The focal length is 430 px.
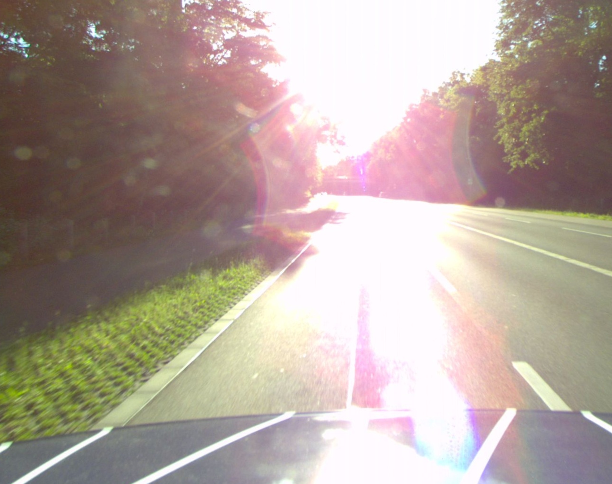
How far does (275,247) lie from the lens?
13.1 metres

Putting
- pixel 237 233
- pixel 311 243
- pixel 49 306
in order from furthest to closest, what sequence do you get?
pixel 237 233 → pixel 311 243 → pixel 49 306

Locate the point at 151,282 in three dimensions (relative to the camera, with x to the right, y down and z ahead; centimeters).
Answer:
(-284, 72, 890)

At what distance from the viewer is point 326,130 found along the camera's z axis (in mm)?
55549

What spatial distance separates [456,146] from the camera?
54.5 meters

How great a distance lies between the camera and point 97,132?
1492cm

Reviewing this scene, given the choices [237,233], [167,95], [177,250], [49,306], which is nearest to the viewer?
[49,306]

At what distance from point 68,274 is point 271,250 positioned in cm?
459

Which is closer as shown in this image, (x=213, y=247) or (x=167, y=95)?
(x=213, y=247)

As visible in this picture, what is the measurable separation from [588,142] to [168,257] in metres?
24.5

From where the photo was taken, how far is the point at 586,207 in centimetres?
2749

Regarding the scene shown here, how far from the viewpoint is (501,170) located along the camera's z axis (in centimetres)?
4801

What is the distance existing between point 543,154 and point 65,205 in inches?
1025

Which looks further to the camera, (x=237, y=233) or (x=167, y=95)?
(x=237, y=233)

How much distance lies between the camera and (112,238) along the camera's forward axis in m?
15.8

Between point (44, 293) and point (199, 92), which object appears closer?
point (44, 293)

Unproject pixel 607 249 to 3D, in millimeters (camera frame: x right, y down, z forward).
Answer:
(7696, 199, 10045)

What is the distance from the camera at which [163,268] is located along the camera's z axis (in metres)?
10.7

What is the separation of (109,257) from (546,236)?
1289cm

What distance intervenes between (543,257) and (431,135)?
6484cm

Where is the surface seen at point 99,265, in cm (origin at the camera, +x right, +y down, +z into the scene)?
(-480, 47, 1122)

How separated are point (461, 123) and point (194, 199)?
140ft

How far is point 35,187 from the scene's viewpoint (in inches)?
505
